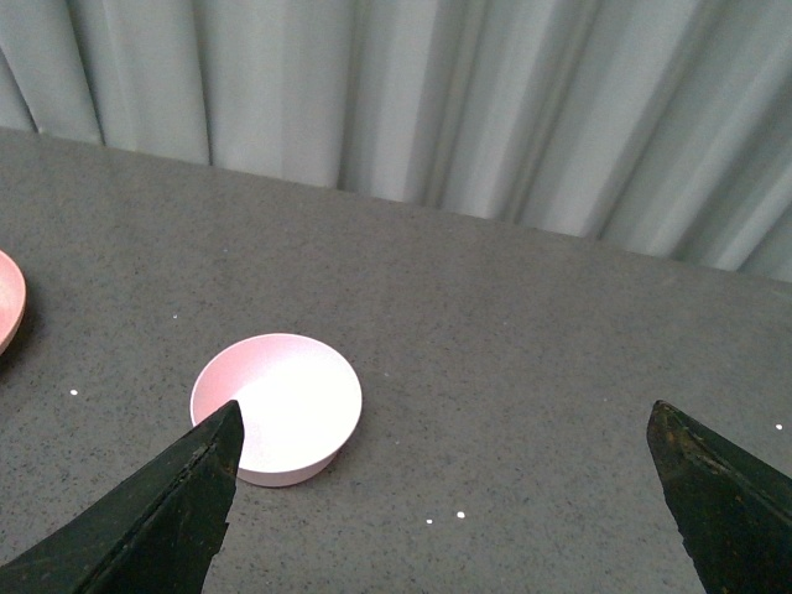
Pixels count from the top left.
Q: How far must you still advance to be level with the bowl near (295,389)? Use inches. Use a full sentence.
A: Depth-wise, along the approach, the bowl near (295,389) lies in front of the fingers by 9.7 inches.
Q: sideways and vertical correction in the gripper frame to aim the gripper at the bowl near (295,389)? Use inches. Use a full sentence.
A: To line the gripper up with the bowl near (295,389) in its own frame, it should move 3.7 inches left and 7.9 inches down.
